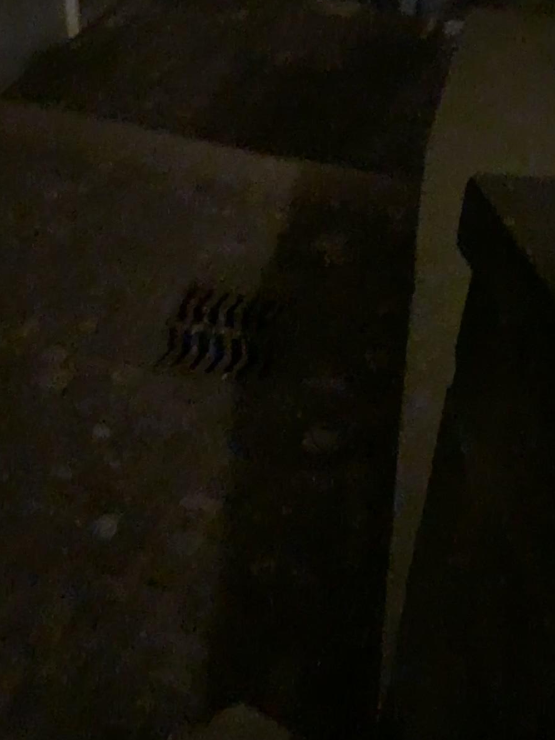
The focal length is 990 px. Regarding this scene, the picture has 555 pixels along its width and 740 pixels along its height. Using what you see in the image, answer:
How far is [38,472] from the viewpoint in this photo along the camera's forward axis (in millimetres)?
2738

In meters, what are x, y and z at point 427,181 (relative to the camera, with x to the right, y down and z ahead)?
(0.53, -0.66, 3.47)

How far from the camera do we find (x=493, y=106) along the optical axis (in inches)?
155

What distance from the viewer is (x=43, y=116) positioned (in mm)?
4355

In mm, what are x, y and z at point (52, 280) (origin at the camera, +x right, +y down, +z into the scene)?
(-779, -311, 3437)

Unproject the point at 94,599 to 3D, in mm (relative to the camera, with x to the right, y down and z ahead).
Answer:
(-431, 538, 2407)

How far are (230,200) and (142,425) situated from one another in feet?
4.37

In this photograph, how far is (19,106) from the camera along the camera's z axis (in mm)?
4459

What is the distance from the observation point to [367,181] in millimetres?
4158

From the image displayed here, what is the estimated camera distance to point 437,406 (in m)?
2.64

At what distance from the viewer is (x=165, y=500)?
268 centimetres

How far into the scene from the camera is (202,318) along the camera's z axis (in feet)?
11.0

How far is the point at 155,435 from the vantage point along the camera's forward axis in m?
2.89
